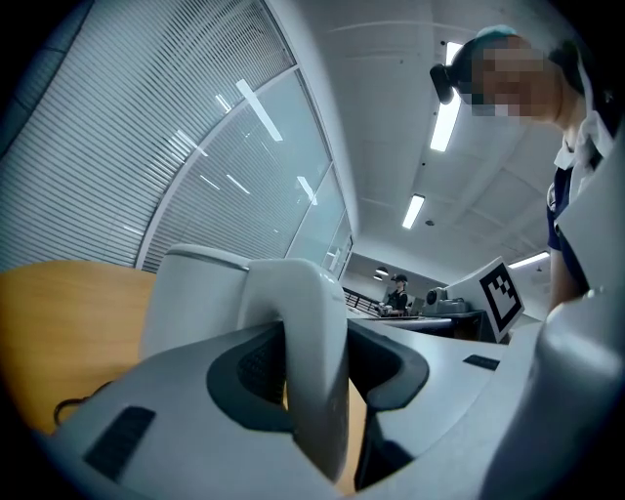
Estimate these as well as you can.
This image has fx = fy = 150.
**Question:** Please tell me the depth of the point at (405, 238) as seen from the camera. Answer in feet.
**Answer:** about 12.7 ft

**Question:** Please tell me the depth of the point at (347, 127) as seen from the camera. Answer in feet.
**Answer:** about 5.2 ft

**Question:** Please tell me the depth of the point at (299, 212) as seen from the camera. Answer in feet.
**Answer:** about 4.5 ft

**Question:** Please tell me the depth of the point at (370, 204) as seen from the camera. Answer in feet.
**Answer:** about 11.9 ft

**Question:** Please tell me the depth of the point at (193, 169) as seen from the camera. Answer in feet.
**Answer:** about 1.7 ft

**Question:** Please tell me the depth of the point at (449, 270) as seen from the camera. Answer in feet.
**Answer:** about 10.6 ft

